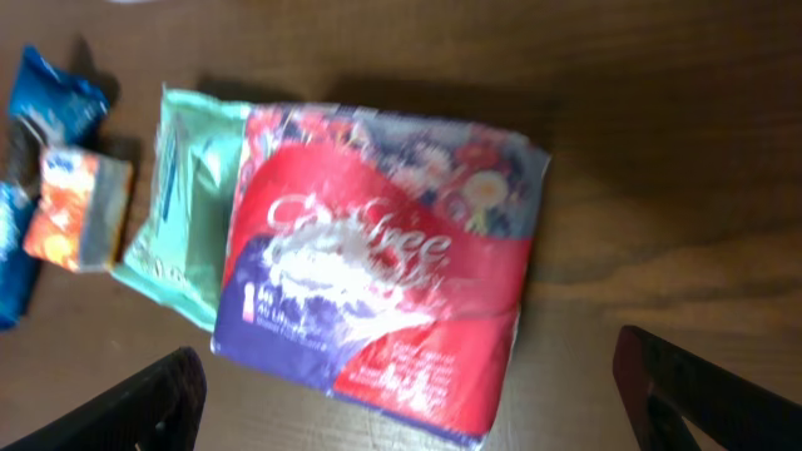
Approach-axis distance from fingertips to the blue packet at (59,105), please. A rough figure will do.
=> 8 inches
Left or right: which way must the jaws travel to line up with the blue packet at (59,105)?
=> left
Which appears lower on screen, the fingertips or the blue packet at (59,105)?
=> the fingertips
